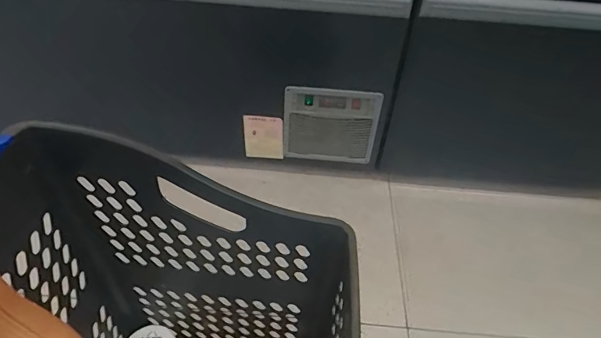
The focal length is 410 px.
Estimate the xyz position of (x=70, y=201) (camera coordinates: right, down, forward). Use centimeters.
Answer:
(-32.2, 4.6, 58.0)

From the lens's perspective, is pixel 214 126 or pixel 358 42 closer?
pixel 358 42

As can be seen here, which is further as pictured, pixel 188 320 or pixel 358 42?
pixel 358 42

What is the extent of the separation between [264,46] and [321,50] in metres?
0.157

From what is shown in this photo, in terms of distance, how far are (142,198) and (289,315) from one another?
33.7cm

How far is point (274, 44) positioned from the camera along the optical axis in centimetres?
110.4

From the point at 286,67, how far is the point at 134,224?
0.655 meters

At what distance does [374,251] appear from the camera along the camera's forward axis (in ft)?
3.890

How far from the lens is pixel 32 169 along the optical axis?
0.530m

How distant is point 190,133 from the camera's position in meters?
1.399

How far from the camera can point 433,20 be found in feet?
3.441

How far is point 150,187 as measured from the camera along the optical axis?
0.572 metres

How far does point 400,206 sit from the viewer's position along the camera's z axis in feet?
4.713

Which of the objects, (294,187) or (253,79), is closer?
(253,79)

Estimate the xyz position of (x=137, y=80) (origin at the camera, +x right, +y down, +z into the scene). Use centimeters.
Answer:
(-52.5, -28.5, 133.3)

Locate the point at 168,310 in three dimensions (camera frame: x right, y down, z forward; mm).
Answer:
(-245, 264, 769)

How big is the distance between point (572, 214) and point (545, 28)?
27.26 inches

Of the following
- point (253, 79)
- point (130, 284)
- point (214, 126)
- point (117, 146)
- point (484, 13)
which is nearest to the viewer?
point (117, 146)

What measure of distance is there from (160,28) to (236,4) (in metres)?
0.279

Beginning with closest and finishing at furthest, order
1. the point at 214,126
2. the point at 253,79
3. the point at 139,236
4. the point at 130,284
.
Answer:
the point at 139,236
the point at 130,284
the point at 253,79
the point at 214,126

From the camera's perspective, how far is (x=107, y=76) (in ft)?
4.416

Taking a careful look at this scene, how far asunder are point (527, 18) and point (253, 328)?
3.081 feet

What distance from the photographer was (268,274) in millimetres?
669
